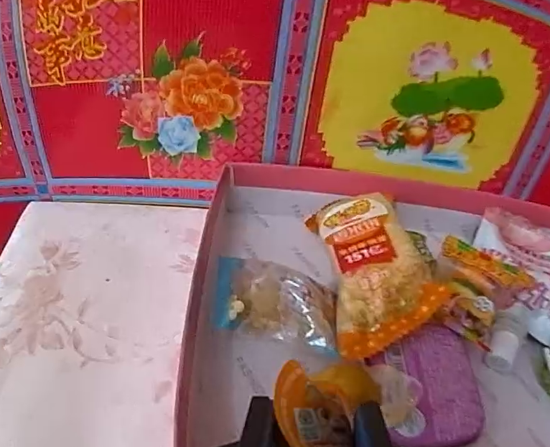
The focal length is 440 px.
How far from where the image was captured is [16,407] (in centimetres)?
14.8

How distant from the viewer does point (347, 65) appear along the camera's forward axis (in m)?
0.203

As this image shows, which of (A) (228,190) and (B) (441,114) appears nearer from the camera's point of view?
(B) (441,114)

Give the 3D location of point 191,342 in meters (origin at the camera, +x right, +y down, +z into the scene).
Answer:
(-0.031, 0.043, 0.155)

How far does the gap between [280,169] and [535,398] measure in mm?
178

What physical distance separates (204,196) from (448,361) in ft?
0.535

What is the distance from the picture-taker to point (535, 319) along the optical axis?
0.193 m

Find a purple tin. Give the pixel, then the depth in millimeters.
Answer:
(436, 391), 155 millimeters

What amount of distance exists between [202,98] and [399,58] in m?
0.099

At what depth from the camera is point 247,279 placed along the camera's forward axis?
18.1 cm

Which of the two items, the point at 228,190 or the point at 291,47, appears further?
the point at 228,190

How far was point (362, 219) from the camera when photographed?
0.211 m

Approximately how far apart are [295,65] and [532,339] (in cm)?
18.7

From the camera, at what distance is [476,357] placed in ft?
0.617

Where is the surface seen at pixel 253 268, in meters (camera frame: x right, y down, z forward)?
(-0.009, 0.019, 0.188)

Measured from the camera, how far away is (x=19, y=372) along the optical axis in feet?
0.527

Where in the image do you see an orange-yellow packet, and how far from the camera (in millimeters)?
(372, 276), 178 millimeters

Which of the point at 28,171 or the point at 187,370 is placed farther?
the point at 28,171

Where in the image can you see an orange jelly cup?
[318,438]

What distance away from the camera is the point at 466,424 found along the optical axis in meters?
0.145
